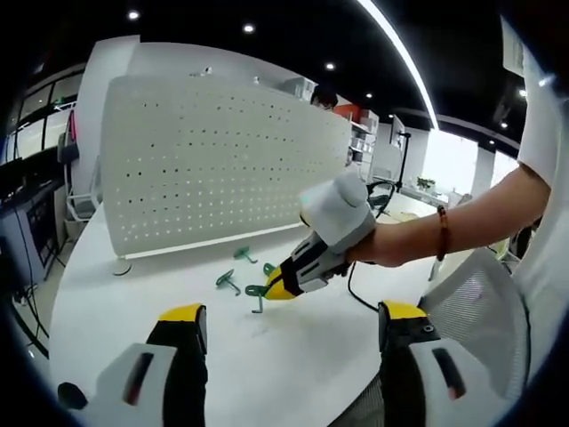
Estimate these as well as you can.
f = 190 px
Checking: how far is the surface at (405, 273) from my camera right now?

40.5cm

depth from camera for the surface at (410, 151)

457.7cm

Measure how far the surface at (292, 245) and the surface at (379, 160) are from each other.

530.2cm

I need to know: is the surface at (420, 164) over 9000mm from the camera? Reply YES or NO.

NO

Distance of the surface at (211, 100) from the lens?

29.8cm

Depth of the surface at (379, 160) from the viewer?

478.5cm

